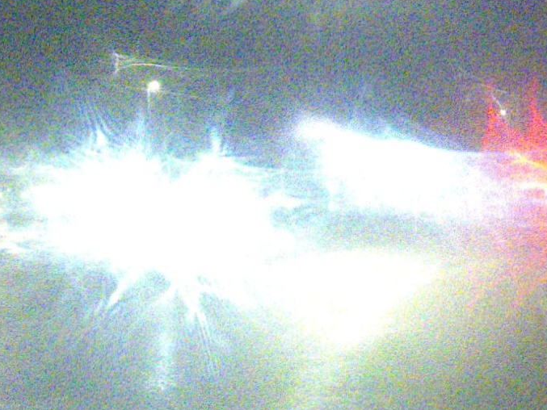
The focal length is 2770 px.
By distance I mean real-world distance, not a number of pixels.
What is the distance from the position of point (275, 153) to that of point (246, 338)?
4.75 metres

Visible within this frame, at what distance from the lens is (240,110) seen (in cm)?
7072

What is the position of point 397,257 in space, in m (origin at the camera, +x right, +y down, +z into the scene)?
(3.16, 1.32, 70.66)

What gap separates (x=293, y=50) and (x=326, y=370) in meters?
8.14

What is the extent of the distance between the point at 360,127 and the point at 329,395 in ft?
22.5

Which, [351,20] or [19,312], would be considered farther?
[351,20]

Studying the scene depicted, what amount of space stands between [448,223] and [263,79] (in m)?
5.96

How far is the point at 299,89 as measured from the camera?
7071cm

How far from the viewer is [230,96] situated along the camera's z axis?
70804 mm

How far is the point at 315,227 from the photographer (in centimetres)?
7079

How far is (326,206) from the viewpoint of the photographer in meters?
70.8

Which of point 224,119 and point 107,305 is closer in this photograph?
point 107,305

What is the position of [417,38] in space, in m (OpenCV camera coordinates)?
(3.67, -4.23, 70.50)

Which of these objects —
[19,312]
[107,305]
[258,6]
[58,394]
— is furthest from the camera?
[258,6]

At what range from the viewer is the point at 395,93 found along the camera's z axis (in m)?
70.7

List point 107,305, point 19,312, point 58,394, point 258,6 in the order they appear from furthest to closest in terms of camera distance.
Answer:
point 258,6 → point 107,305 → point 19,312 → point 58,394

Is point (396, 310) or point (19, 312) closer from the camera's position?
point (19, 312)

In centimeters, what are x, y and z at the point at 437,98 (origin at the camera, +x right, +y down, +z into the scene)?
(419, -270, 7058)

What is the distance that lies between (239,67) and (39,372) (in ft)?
158

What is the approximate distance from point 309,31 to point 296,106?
1.89m

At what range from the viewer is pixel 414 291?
70.6 metres

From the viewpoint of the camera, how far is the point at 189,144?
70.7 m

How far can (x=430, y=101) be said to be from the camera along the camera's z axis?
70598mm
